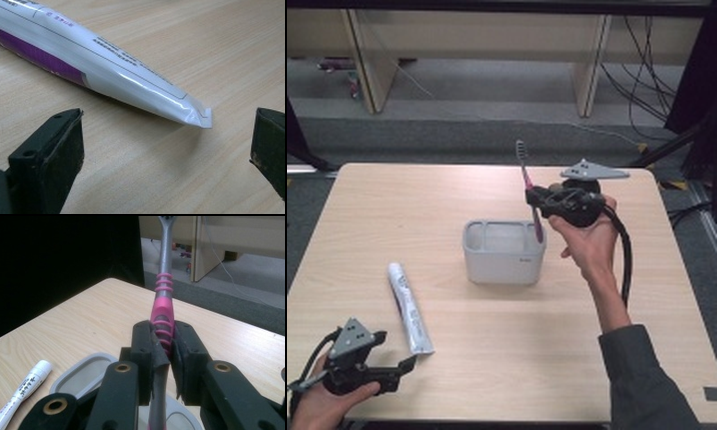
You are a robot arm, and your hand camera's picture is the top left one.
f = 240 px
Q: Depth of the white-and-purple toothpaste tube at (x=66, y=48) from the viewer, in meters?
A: 0.143 meters
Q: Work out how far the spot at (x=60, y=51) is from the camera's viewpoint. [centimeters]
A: 14.4 centimeters
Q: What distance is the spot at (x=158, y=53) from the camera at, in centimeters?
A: 18.2 centimeters
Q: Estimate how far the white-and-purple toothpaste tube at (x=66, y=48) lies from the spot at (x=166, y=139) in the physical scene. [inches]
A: 3.2 inches
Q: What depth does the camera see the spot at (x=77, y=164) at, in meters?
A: 0.091 meters
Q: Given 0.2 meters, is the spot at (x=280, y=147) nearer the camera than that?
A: yes
